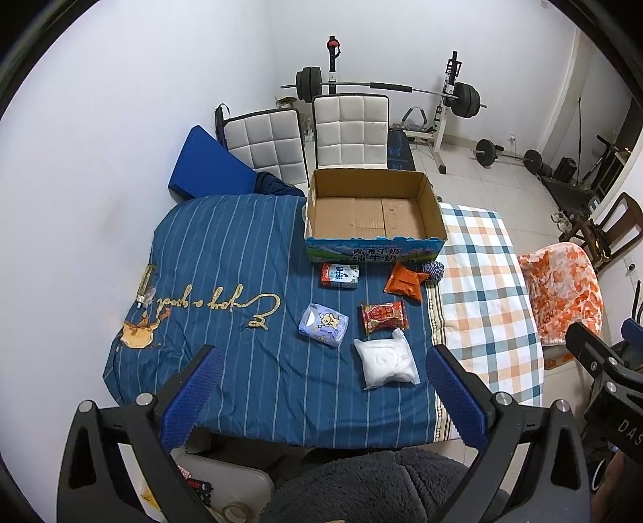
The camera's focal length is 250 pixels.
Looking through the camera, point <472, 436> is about 6.3 cm away.
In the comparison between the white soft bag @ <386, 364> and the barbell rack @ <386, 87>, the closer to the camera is the white soft bag.
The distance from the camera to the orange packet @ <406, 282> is 56.7 cm.
